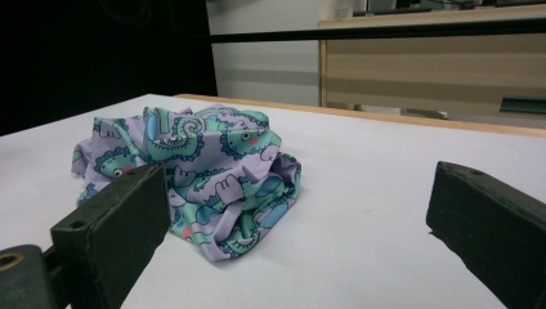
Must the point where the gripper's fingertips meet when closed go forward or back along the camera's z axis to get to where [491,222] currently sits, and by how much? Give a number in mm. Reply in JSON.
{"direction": "back", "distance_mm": 41}

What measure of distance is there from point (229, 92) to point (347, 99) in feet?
2.56

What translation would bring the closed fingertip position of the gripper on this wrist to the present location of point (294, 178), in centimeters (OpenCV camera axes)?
(1.1, 1.5, 13.7)

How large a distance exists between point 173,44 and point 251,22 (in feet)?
1.59

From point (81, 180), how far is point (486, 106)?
4.793 ft

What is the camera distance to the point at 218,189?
0.683 feet

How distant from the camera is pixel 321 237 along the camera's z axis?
0.21m

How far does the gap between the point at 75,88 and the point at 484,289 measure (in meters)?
1.16

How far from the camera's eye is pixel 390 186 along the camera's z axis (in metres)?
0.26

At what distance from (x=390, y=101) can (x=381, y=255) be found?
1.36 m

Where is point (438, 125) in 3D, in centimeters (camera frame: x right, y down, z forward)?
(25.9, -4.5, 43.4)

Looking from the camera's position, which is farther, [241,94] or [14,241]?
[241,94]

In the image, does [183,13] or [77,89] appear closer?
[77,89]

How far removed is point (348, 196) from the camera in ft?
0.82

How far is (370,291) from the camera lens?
163mm

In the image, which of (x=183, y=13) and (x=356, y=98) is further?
(x=356, y=98)

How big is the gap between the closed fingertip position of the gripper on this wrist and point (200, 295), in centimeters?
10.7

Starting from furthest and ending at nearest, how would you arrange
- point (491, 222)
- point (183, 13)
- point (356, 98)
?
1. point (356, 98)
2. point (183, 13)
3. point (491, 222)

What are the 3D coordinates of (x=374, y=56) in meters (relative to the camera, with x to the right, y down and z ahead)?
(0.492, -0.475, 1.350)

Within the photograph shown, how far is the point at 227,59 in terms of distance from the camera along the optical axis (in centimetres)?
175.9

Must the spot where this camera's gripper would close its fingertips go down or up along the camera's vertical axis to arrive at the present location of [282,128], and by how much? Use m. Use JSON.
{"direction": "up", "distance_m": 0.044}

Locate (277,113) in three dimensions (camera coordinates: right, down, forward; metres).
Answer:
(0.009, -0.068, 0.475)

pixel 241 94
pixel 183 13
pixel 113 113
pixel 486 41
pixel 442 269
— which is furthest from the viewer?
pixel 241 94

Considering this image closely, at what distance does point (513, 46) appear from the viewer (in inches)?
42.30

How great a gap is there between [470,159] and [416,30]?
81.7 centimetres

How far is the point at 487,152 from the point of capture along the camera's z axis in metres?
0.30

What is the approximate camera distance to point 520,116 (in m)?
1.15
